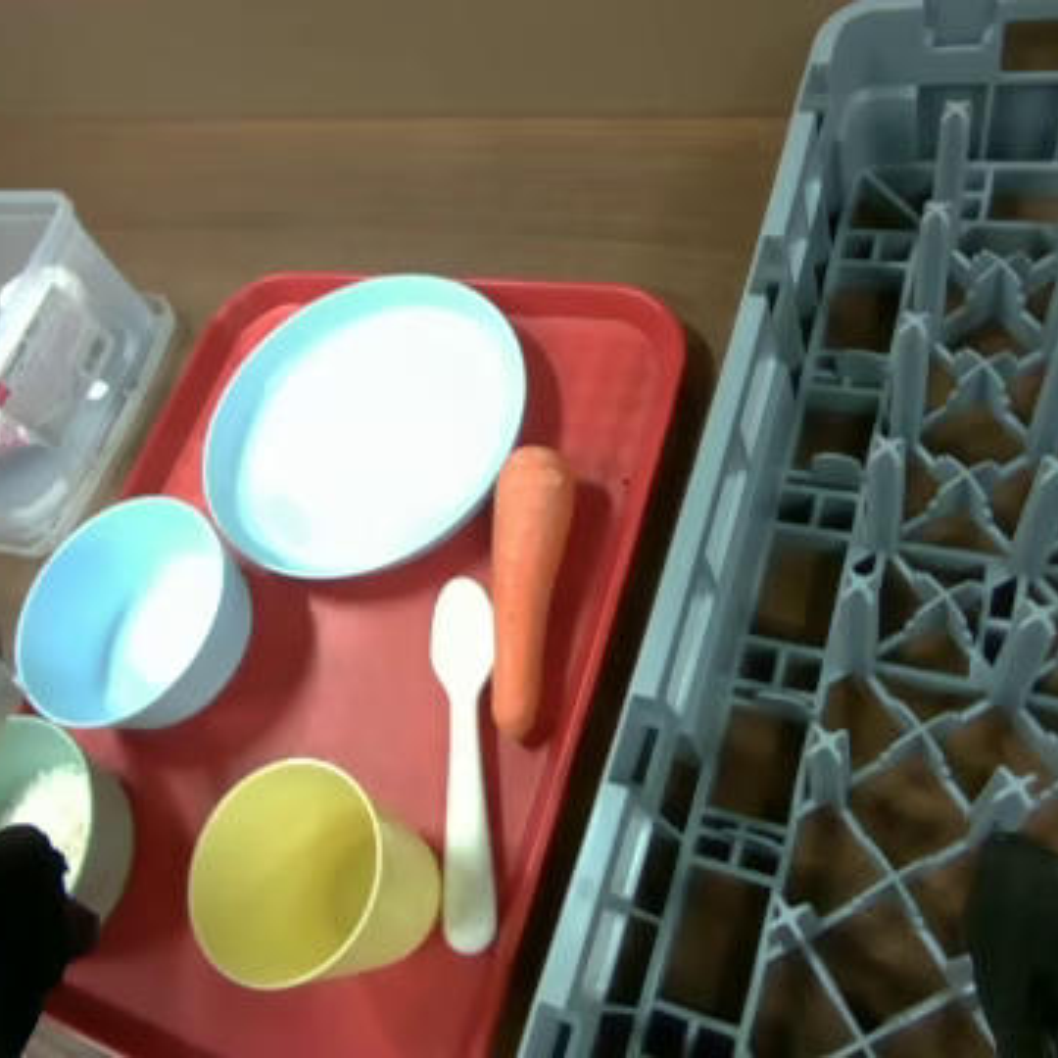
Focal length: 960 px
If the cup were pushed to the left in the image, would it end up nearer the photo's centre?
no

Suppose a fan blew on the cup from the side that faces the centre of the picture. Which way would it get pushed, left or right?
left

